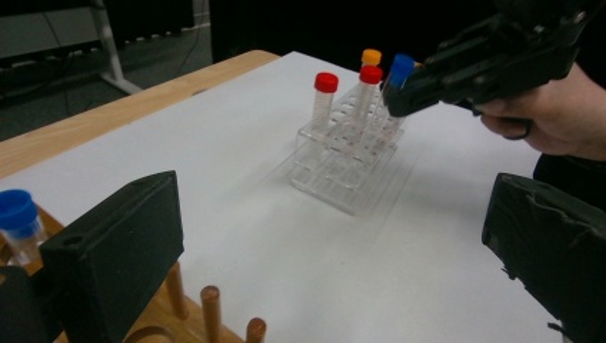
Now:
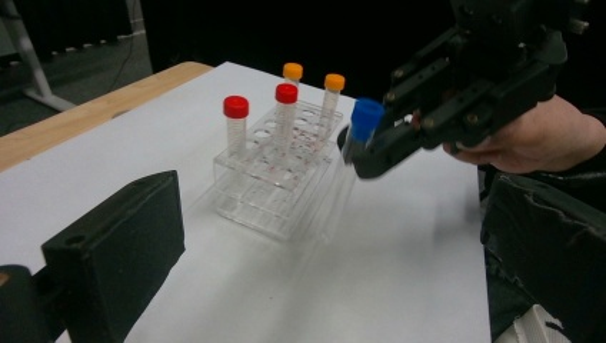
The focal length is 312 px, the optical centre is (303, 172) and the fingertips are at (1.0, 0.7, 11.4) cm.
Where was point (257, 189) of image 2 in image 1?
[334, 161]
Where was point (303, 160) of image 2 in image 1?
[379, 139]
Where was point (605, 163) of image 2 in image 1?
out of view
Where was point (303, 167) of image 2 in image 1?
[379, 145]
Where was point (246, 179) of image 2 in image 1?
[323, 152]
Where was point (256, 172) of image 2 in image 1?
[336, 144]
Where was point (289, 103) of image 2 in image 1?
[371, 84]
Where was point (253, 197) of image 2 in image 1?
[328, 170]
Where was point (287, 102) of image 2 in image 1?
[371, 82]
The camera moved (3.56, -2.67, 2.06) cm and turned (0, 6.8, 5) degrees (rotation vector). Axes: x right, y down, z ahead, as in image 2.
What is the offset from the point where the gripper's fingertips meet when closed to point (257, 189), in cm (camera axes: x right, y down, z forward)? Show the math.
Match in image 1: (334, 161)
Lens distortion: small
With the camera's turn undone = (334, 161) rotated by (0, -6.8, -5) degrees = (296, 160)
Parallax in x = 296 - 257 = 39 px
Pixels from centre = 296 - 303 = -7 px
Depth = (focal length * move right - pixels from centre * move ahead) / parallax = (312 * 3.56 - (-7) * 2.06) / 39 = (1110.72 - (-14.42)) / 39 = 1125.14 / 39 = 28.8 cm
Right of the camera = (x - centre x) * depth / focal length = (257 - 303) * 28.8 / 312 = -4.2 cm
Down from the camera = (y - centre y) * depth / focal length = (189 - 172) * 28.8 / 312 = 1.6 cm
From the fingertips = (right, down, depth) - fingertips = (-4.2, 1.6, 28.8) - (1.0, 0.7, 11.4) = (-5.2, 0.9, 17.4) cm
Would the fingertips close on that exact spot? no
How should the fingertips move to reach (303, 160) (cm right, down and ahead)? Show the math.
Match in image 1: (379, 139)
Lens distortion: small
With the camera's turn undone = (379, 139) rotated by (0, -6.8, -5) degrees = (338, 135)
Parallax in x = 338 - 303 = 35 px
Pixels from centre = 338 - 303 = 35 px
Depth = (focal length * move right - pixels from centre * move ahead) / parallax = (312 * 3.56 - 35 * 2.06) / 35 = (1110.72 - 72.1) / 35 = 1038.62 / 35 = 29.7 cm
Right of the camera = (x - centre x) * depth / focal length = (303 - 303) * 29.7 / 312 = 0.0 cm
Down from the camera = (y - centre y) * depth / focal length = (160 - 172) * 29.7 / 312 = -1.1 cm
From the fingertips = (right, down, depth) - fingertips = (0.0, -1.1, 29.7) - (1.0, 0.7, 11.4) = (-1.0, -1.8, 18.3) cm
Would the fingertips close on that exact spot? no
